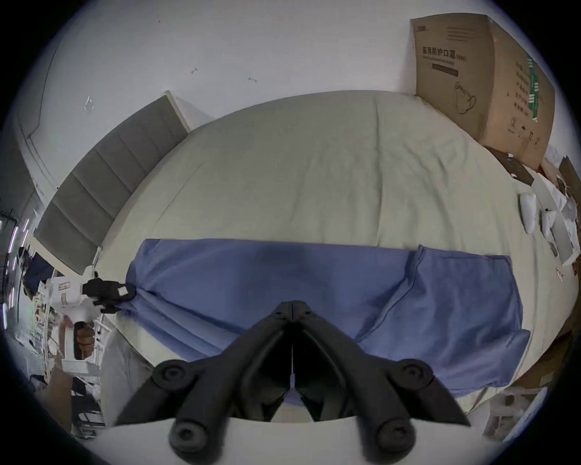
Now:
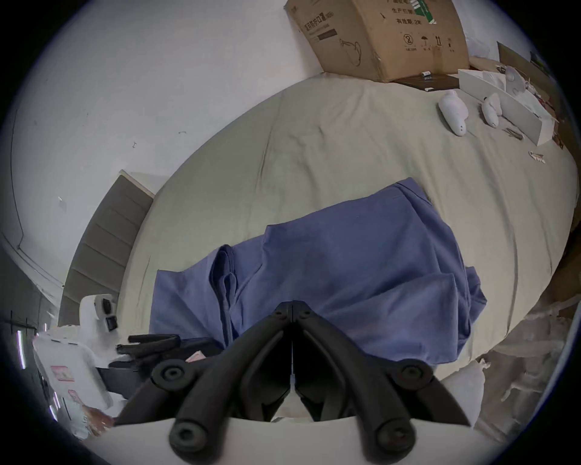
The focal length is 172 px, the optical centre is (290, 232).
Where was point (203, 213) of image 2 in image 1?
[287, 178]
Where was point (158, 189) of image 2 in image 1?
[196, 126]
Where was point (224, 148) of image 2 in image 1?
[307, 116]
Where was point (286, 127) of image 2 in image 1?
[397, 135]
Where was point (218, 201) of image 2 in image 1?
[314, 173]
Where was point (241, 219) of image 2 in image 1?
[362, 215]
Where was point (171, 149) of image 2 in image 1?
[231, 92]
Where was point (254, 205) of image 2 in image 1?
[378, 205]
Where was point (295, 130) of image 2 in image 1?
[410, 144]
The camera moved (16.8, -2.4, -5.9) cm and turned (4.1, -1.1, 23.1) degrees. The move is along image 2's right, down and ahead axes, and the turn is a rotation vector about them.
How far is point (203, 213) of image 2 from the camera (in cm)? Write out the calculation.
In image 1: (287, 178)
Lens distortion: too large to triangulate
Depth by eye ≈ 36.7 cm
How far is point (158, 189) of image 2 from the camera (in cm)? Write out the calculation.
In image 1: (196, 126)
Lens distortion: too large to triangulate
Depth by eye ≈ 107.0 cm
